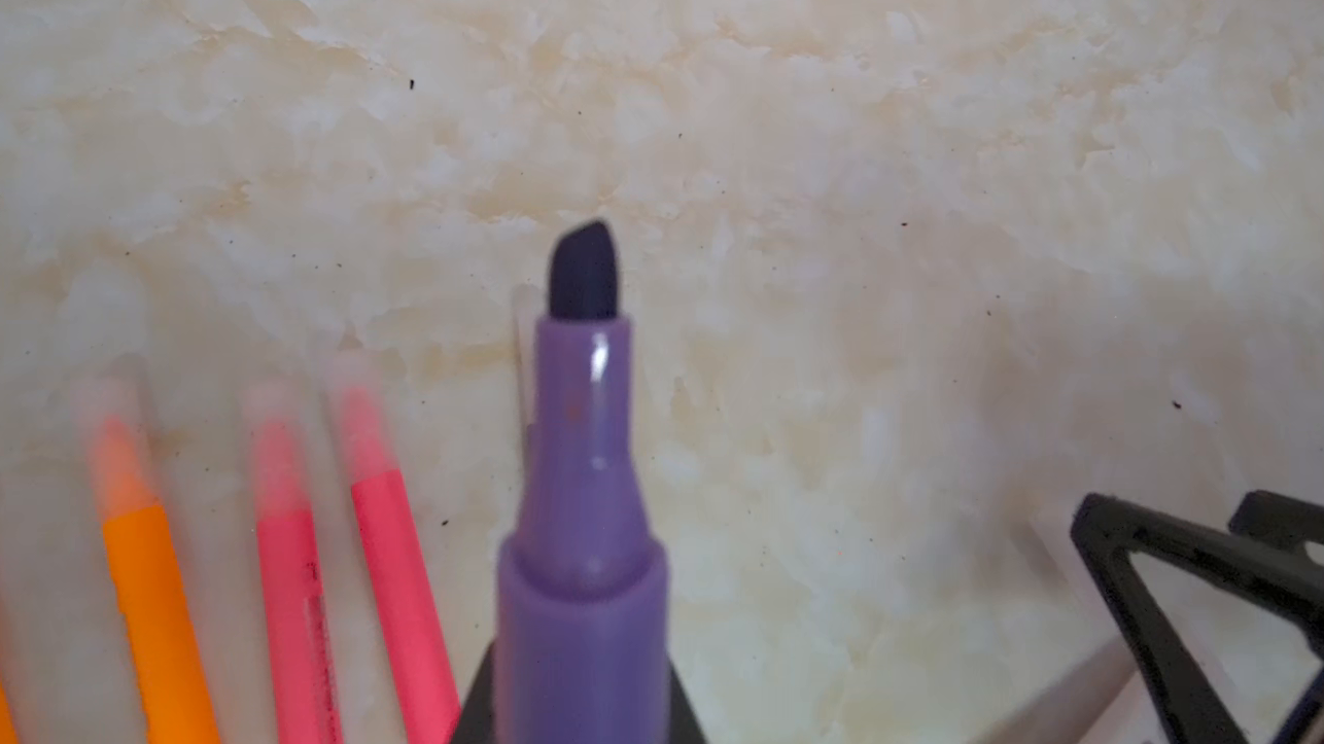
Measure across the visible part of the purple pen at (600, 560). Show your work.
Actual size ≈ 1.4 cm
Edge pixels: (499, 560), (666, 560)
Apparent size = 666 - 499 = 167 px
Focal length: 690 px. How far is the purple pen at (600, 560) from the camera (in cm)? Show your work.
Depth = focal length · actual size / apparent size = 690 · 1.4 / 167 = 5.8 cm
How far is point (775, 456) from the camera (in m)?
0.239
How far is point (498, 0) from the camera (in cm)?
27.3
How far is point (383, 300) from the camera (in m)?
0.227
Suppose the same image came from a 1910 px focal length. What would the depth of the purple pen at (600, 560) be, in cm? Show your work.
Depth = focal length · actual size / apparent size = 1910 · 1.4 / 167 = 16.0 cm
